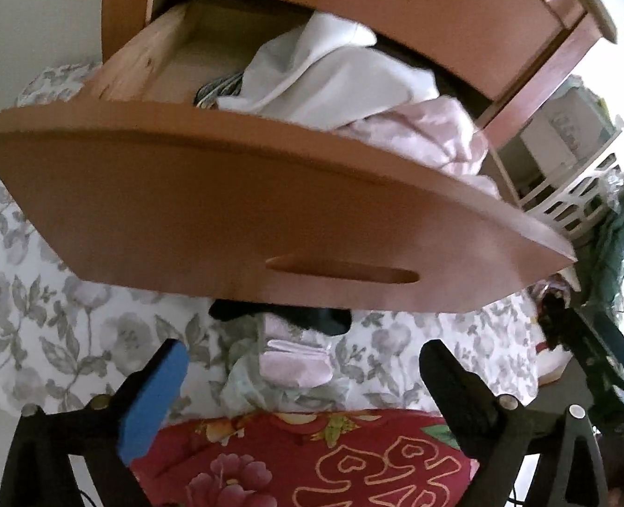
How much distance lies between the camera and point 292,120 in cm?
18.3

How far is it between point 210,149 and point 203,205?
1.18 inches

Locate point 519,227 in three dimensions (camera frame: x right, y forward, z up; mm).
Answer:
(116, 129, 16)

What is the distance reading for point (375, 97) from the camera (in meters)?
0.177

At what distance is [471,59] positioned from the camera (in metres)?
0.209

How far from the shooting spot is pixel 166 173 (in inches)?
3.37

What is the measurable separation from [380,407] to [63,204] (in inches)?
15.00

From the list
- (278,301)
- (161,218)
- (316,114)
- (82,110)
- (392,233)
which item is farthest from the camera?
(278,301)

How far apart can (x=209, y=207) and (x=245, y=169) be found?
1.05 inches

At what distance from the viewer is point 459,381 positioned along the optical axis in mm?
77

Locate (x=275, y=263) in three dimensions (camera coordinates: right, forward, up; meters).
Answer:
(-0.020, 0.153, -0.006)

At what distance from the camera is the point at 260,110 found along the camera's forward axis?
0.192m

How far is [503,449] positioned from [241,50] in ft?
1.297

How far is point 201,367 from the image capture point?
276mm

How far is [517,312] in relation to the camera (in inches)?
20.62

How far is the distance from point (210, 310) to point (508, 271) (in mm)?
285

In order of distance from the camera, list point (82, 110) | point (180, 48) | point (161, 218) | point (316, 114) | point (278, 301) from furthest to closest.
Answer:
point (180, 48) > point (278, 301) > point (316, 114) > point (161, 218) > point (82, 110)

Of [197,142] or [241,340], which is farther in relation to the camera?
[241,340]

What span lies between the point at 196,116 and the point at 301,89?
0.438 ft

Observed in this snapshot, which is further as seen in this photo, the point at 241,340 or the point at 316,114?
the point at 241,340

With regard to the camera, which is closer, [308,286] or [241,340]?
[308,286]

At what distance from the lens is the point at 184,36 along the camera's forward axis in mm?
235

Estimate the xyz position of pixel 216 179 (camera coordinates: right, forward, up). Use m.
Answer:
(-0.033, 0.092, 0.026)
